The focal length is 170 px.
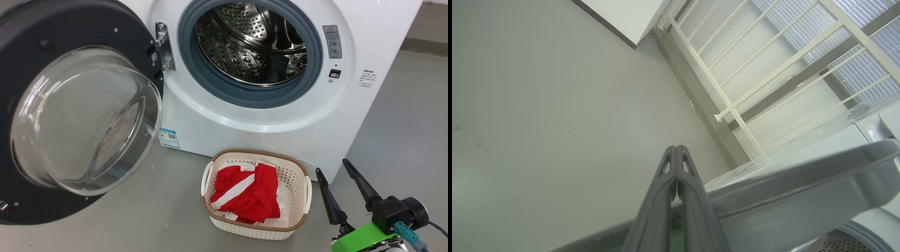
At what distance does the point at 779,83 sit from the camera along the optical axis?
1.028 meters

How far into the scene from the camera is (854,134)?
0.313 metres

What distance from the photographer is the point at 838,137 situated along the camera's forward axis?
32.8 centimetres
